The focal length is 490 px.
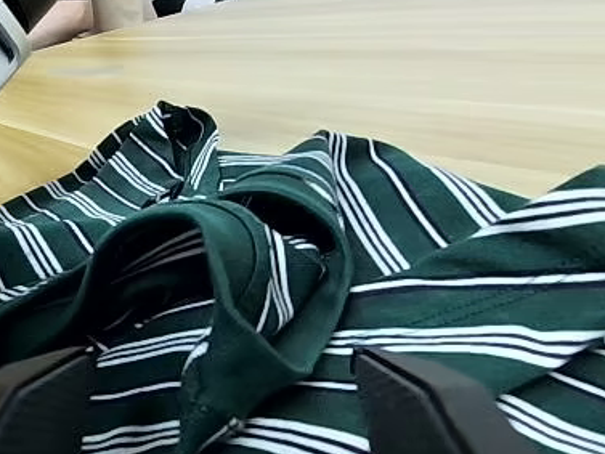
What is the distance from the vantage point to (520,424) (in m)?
0.125

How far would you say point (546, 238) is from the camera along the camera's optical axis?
163 millimetres

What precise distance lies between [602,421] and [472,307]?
44 mm

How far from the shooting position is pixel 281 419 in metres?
0.125

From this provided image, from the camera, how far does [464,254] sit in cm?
16.7

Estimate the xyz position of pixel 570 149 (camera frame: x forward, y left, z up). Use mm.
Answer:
(253, -120, 32)

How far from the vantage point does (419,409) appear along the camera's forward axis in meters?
0.073

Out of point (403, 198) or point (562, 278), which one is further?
point (403, 198)

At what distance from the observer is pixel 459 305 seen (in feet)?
0.511

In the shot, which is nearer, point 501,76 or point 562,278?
point 562,278

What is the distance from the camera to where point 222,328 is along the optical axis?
124 millimetres

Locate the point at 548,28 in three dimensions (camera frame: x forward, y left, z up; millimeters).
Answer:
(443, -185, 148)

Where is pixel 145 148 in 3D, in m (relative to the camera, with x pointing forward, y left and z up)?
(0.298, 0.095, 0.048)

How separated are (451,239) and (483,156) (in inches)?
3.64

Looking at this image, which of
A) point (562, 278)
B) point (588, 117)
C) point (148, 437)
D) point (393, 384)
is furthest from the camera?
point (588, 117)

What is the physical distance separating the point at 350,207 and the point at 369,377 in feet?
0.387

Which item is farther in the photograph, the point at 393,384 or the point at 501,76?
the point at 501,76

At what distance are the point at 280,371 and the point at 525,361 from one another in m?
0.066

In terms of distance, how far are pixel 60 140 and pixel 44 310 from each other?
272mm

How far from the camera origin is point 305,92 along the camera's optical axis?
400 mm

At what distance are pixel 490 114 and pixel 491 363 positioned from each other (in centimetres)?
20.1

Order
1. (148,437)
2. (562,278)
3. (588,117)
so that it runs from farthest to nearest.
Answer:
(588,117), (562,278), (148,437)

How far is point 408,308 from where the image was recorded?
6.23 inches
